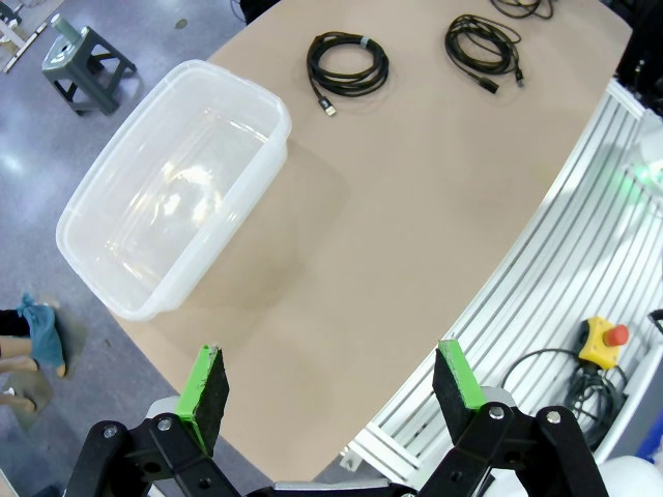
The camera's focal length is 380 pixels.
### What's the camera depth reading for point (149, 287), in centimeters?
50.7 centimetres.

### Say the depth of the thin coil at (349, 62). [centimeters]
57.3 centimetres.

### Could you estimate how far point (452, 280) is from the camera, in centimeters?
49.3 centimetres.

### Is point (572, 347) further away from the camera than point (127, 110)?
No.

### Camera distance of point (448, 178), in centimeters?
52.2 centimetres.

